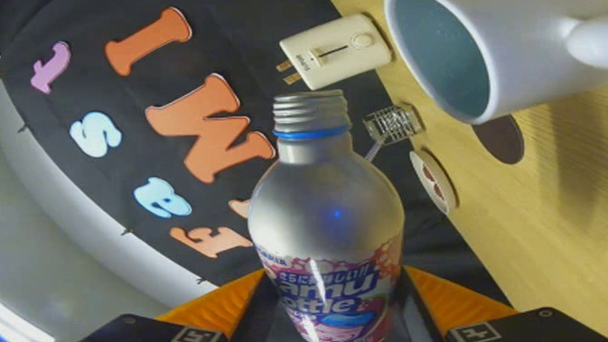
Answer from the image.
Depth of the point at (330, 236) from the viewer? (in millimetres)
103 millimetres
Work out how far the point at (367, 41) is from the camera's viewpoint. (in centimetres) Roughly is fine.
41 centimetres
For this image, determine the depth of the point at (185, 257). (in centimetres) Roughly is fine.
135 centimetres
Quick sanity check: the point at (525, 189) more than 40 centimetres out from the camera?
no
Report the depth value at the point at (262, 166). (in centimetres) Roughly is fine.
101 centimetres
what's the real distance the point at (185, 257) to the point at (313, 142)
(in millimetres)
1468 millimetres
